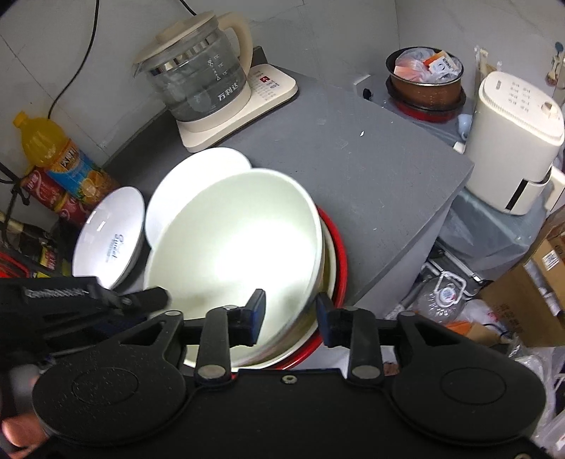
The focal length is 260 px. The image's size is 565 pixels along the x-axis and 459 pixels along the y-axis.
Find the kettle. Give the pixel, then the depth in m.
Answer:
[198, 73], 0.316 m

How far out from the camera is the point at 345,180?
0.317 m

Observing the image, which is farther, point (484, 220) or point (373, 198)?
point (484, 220)

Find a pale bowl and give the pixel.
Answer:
(232,254)

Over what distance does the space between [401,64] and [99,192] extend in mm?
825

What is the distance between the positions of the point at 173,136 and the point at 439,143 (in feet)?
1.613

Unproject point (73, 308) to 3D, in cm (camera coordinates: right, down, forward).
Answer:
(-10.2, 3.5, 9.0)

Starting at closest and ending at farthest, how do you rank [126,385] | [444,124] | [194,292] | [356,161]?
[126,385], [194,292], [356,161], [444,124]

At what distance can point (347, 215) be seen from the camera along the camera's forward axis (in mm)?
296

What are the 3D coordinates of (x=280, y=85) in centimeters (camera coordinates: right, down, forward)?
(-1.5, -26.5, 41.1)

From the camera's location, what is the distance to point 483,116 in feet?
1.149

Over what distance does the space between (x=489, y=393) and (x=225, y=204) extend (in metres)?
0.196

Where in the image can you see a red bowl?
(341, 261)

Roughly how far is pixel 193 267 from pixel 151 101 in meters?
0.448

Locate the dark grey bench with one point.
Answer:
(371, 169)

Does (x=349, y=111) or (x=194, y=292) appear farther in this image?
(x=349, y=111)

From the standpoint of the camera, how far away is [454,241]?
56.0 centimetres

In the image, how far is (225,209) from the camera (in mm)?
201

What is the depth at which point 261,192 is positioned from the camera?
0.613 ft

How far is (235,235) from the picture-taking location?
0.681ft

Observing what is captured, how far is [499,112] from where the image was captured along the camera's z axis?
306mm
